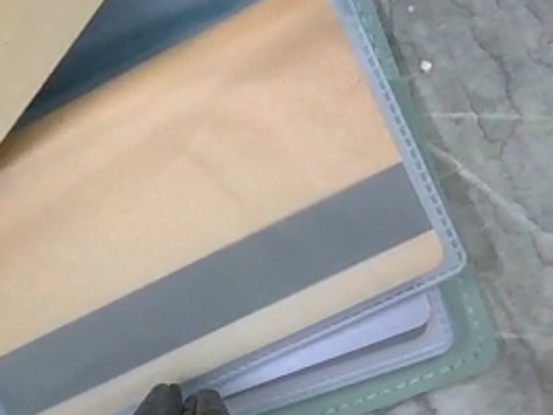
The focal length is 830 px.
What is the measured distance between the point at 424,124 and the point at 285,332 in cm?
4.7

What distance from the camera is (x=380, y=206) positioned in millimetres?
145

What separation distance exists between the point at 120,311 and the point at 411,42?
72 mm

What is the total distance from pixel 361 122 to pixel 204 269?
3.7cm

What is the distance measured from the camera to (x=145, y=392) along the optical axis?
0.149m

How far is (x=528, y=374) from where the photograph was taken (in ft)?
0.544

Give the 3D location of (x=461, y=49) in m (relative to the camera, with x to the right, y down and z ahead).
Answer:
(0.033, -0.028, 0.157)

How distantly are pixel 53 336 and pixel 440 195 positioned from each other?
7.7 centimetres

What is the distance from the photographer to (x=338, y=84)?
0.145 m

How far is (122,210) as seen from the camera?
147mm

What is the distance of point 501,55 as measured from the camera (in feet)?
0.516

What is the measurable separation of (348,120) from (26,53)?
0.178 feet

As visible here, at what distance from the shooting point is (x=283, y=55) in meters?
0.145

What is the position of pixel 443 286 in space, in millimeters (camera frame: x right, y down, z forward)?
(31, 15, 158)

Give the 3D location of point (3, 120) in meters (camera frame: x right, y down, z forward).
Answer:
(-0.045, -0.014, 0.136)

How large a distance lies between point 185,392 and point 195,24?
66 mm

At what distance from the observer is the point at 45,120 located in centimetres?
14.7

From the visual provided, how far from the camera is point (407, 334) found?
15.1 cm
